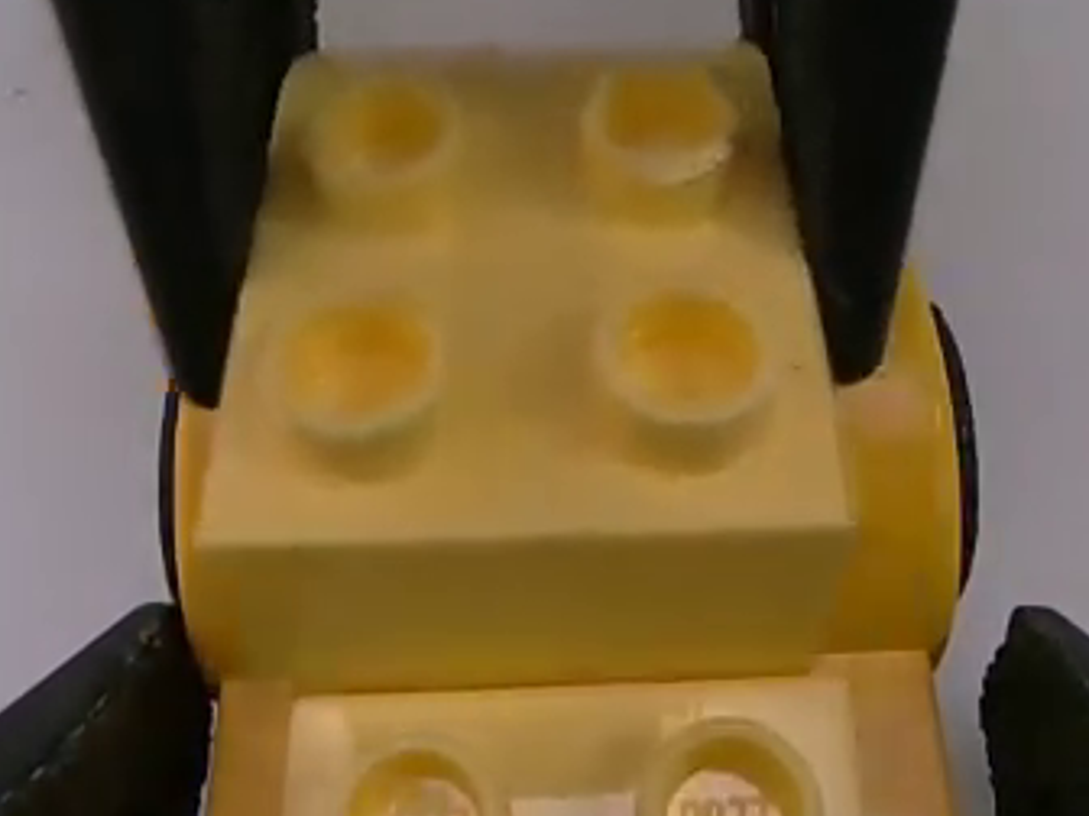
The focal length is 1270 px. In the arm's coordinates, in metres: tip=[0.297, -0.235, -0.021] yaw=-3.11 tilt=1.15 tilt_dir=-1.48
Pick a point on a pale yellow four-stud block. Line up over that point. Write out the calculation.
Pale yellow four-stud block: pixel (526, 484)
Going straight down, the gripper lands at: (585, 681)
Error right in the picture ≈ 0.001 m
Error up in the picture ≈ -0.001 m
Picture right, in the arm's axes = (cos(yaw), sin(yaw)) = (cos(-3.11), sin(-3.11)) = (-1.000, -0.032)
Picture up, in the arm's axes = (-sin(yaw), cos(yaw)) = (0.032, -1.000)
Move = error right * picture right + error up * picture up = 0.001 * (-1.000, -0.032) + (-0.001) * (0.032, -1.000) = (-0.001, 0.001) m
New position = tip + move = (0.297, -0.235) + (-0.001, 0.001) = (0.296, -0.234) m
Length of the move = sqrt((-0.001)^2 + 0.001^2) = 0.001 m
Lined up to begin with (within 0.02 m)? 0.001 < 0.02, so yes
